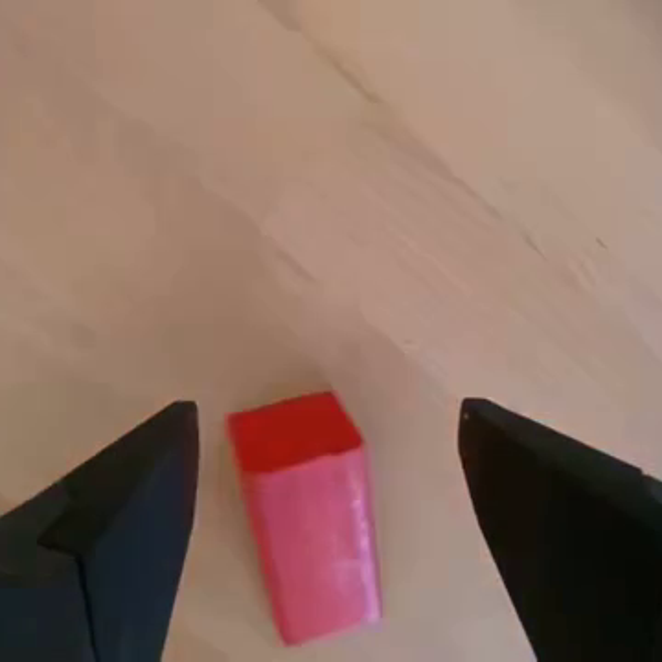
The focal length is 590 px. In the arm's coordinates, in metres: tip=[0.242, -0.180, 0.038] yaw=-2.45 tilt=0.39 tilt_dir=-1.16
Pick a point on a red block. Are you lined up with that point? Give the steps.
Red block: at (295, 438)
Spot straight below the gripper: (298, 404)
Error right in the picture ≈ -0.002 m
Error up in the picture ≈ -0.007 m
Picture right, in the arm's axes = (cos(yaw), sin(yaw)) = (cos(-2.45), sin(-2.45)) = (-0.770, -0.638)
Picture up, in the arm's axes = (-sin(yaw), cos(yaw)) = (0.638, -0.770)
Move = error right * picture right + error up * picture up = -0.002 * (-0.770, -0.638) + (-0.007) * (0.638, -0.770) = (-0.003, 0.007) m
New position = tip + move = (0.242, -0.180) + (-0.003, 0.007) = (0.239, -0.173) m
Distance to move = sqrt((-0.003)^2 + 0.007^2) = 0.008 m
Lined up (within 0.02 m)? 0.008 < 0.02, so yes
